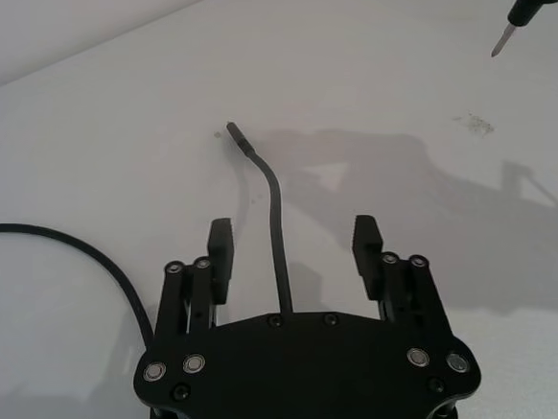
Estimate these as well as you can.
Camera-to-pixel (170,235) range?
238 mm
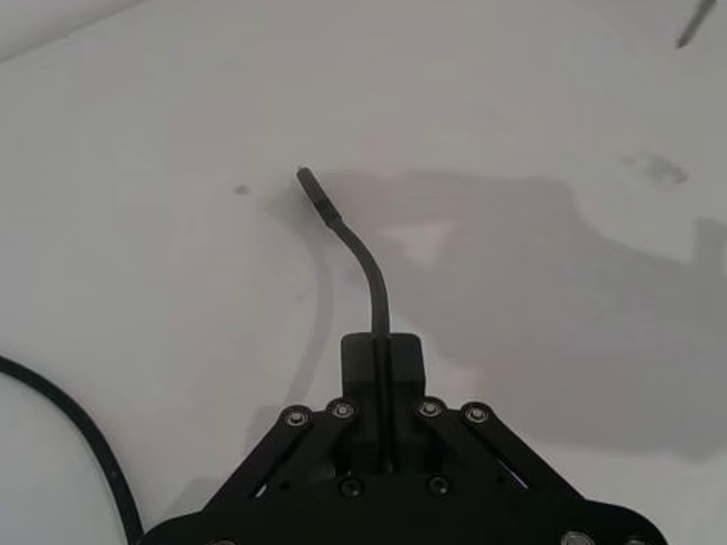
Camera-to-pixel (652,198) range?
276 mm
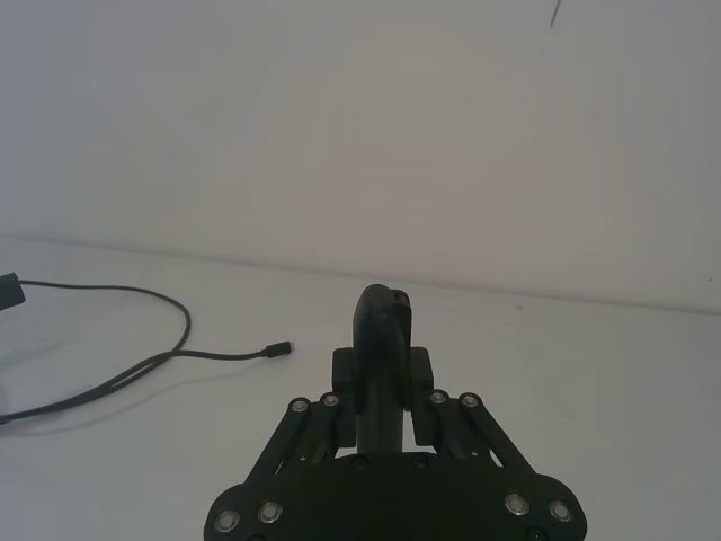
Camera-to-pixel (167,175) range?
574 mm
